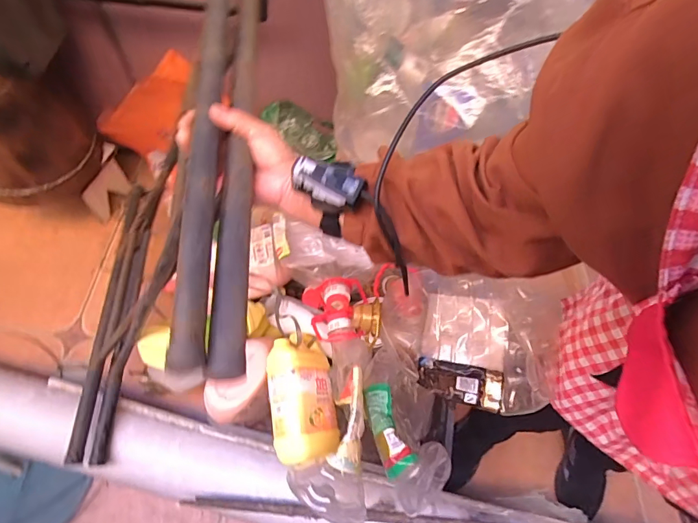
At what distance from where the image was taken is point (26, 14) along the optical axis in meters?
0.742

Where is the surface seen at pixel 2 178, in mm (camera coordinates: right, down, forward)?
(-839, -200, 939)

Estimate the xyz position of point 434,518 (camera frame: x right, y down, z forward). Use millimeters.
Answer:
(167, 506, 803)

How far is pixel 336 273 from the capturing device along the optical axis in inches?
31.90

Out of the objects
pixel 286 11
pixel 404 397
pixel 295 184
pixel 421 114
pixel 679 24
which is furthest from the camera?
pixel 404 397

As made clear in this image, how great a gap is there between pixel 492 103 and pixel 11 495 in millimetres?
1301

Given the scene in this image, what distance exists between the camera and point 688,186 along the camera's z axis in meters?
0.205

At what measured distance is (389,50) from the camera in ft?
2.218

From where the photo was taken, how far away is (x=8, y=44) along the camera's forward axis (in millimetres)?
741

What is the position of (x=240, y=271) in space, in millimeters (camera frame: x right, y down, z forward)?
(-101, 9, 371)

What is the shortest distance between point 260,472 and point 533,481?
0.695 meters

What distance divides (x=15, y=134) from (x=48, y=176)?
0.130 meters

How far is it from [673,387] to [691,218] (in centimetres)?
11.1

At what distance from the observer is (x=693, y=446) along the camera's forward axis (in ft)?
0.848

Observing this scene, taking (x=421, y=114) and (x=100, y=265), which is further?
(x=100, y=265)

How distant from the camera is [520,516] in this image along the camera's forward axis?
0.826m

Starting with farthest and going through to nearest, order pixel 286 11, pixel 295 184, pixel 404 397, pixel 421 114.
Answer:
pixel 404 397
pixel 286 11
pixel 421 114
pixel 295 184

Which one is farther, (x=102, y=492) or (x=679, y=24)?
(x=102, y=492)

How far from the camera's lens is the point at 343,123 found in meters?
0.940

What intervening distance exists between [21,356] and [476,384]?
111.0 centimetres

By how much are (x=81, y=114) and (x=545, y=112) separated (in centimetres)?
114.1

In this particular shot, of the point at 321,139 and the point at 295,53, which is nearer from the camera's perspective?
the point at 295,53

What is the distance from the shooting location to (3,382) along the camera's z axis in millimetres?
869
